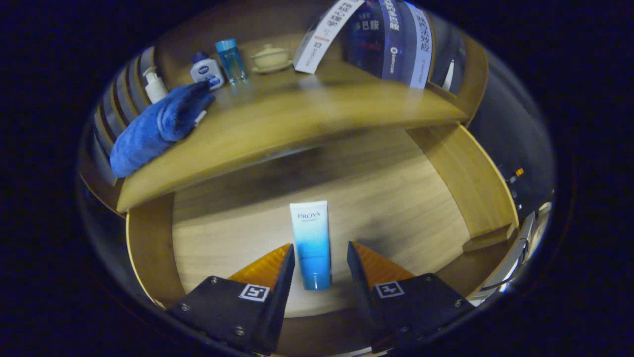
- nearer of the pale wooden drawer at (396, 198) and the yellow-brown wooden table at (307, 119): yellow-brown wooden table
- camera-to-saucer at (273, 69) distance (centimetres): 21.6
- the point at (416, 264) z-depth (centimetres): 15.8
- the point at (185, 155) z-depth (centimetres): 11.8
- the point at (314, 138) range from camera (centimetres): 11.7
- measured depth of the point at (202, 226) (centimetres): 20.0
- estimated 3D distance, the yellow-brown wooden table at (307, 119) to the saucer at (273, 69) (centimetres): 21.7
